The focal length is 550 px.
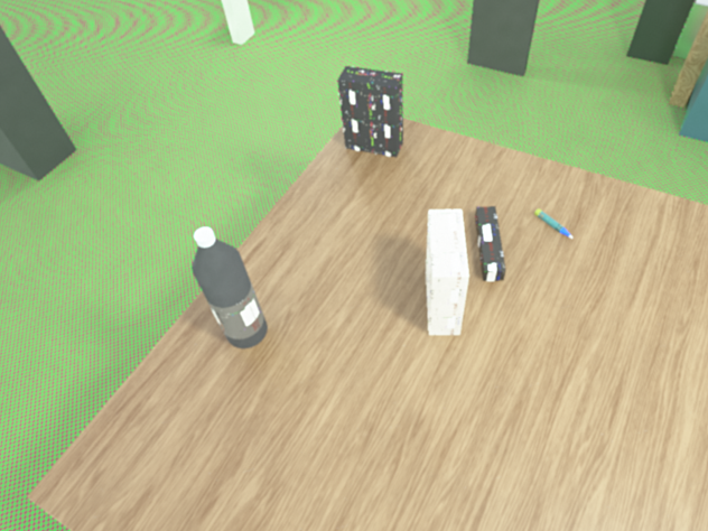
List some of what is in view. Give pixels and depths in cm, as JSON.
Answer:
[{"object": "bottle", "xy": [229, 290], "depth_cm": 97.2}, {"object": "box", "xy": [490, 244], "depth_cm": 119.7}]

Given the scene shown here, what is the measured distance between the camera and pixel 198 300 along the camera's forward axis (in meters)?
1.213

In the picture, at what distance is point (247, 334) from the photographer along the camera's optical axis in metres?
1.091

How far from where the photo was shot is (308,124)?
8.399 feet

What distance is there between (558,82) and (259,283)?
202.9 cm

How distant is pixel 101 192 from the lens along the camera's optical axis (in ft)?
7.845

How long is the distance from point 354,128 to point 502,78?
153.7 cm

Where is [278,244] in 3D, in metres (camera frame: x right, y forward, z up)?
(-0.178, 1.293, 0.049)

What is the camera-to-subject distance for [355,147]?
57.58 inches

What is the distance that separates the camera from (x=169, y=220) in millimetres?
2258

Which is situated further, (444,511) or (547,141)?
(547,141)

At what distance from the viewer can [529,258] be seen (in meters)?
1.214

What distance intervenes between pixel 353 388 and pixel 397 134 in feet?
2.174

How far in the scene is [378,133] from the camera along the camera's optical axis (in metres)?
1.400

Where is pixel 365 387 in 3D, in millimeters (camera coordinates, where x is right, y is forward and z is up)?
(22, 1059, -234)

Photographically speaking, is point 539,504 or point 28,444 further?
point 28,444

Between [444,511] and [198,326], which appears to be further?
[198,326]

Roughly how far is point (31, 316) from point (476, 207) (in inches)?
65.84
